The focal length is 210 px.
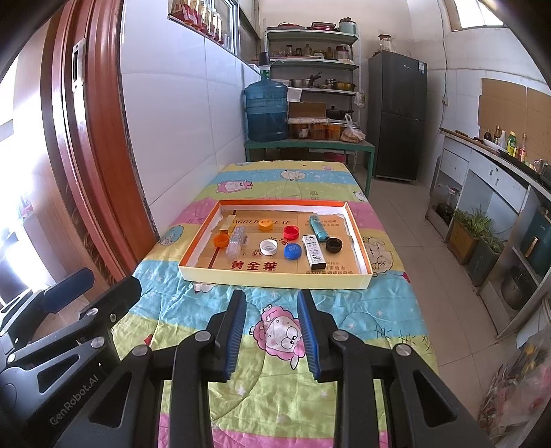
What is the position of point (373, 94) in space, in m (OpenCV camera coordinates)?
(1.071, -1.553, 1.664)

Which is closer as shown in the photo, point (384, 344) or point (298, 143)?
point (384, 344)

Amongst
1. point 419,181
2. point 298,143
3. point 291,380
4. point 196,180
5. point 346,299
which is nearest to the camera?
point 291,380

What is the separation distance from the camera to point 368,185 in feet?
4.20

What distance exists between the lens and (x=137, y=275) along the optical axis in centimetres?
33.7

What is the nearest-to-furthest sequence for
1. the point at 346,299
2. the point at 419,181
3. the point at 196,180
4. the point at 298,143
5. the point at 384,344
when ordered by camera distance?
the point at 384,344 < the point at 346,299 < the point at 196,180 < the point at 298,143 < the point at 419,181

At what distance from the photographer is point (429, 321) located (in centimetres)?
73.5

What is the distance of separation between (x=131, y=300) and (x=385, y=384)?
0.15m

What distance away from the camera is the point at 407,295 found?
28.0 cm

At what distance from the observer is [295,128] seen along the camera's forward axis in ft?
3.90

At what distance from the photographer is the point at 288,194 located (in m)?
0.57

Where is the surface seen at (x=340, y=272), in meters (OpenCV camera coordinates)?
(0.110, 0.052, 0.331)

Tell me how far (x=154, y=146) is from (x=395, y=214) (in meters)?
1.64

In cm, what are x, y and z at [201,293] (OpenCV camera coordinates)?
(-11.1, 8.2, 30.9)

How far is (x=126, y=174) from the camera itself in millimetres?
322

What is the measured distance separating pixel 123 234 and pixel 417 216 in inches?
73.56

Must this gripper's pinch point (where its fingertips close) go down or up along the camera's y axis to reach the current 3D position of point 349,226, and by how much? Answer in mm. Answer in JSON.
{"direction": "up", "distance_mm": 65}

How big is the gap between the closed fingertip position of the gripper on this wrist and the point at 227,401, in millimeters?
158

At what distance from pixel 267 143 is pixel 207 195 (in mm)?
762

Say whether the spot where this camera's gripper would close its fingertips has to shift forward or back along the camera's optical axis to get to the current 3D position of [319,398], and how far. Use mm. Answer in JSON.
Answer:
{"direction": "forward", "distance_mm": 50}

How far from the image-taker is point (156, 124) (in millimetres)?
381

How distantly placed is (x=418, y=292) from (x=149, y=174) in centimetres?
119.9

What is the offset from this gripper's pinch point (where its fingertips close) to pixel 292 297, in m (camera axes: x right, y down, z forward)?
(0.027, 0.045, 0.167)

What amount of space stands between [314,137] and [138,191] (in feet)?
3.75

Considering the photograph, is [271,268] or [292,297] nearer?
[292,297]

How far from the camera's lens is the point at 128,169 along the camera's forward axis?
0.32 meters

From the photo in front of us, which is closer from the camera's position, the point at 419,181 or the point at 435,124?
the point at 435,124
